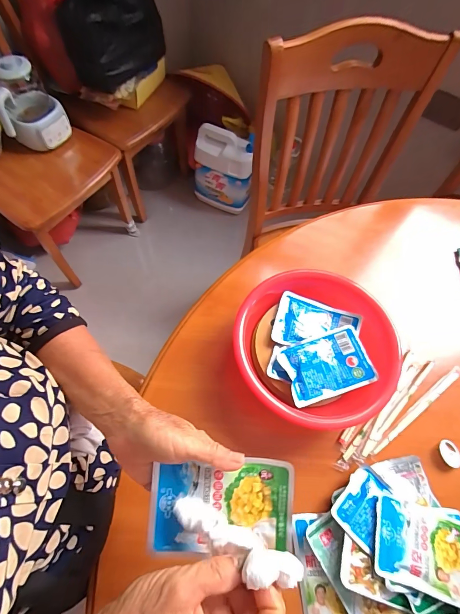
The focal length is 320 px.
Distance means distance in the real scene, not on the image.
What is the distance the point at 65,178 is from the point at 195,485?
3.656 ft

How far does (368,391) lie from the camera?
455mm

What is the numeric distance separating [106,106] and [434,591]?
4.770ft

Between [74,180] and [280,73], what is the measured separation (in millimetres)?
741

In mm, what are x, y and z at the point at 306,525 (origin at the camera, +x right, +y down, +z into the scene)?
(99, 282, 410)

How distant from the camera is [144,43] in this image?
1.129 metres

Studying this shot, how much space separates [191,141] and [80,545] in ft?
5.054

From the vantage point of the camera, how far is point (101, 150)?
108.7 cm

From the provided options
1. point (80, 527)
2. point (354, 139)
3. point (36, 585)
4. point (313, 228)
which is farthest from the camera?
point (354, 139)

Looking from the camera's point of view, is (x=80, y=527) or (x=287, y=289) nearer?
(x=80, y=527)

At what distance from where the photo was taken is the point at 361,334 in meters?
0.496

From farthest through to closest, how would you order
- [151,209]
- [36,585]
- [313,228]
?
1. [151,209]
2. [313,228]
3. [36,585]

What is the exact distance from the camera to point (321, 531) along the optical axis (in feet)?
1.307

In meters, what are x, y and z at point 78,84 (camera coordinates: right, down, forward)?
(-0.521, -0.762, 1.111)

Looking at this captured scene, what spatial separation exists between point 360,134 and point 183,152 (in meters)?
0.935

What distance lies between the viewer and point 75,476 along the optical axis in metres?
0.320

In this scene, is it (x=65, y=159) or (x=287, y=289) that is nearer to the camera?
(x=287, y=289)

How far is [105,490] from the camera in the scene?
35.7cm

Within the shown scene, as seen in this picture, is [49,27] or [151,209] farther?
[151,209]

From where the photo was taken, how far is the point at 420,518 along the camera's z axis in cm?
40.3

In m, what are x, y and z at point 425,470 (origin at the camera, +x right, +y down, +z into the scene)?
(0.276, 0.233, 0.459)

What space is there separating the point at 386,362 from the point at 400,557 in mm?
233

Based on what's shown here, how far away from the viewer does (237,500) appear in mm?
286
